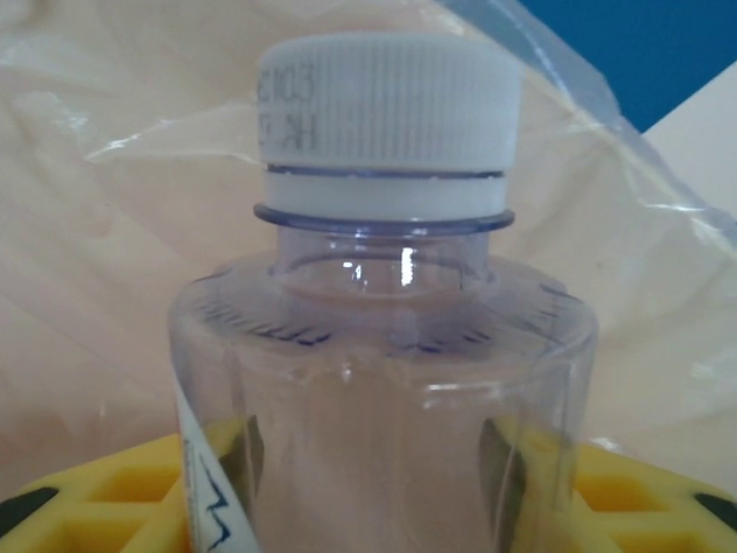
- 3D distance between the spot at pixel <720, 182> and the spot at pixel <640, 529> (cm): 36.0
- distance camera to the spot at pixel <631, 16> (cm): 25.0
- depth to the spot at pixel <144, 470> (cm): 7.2
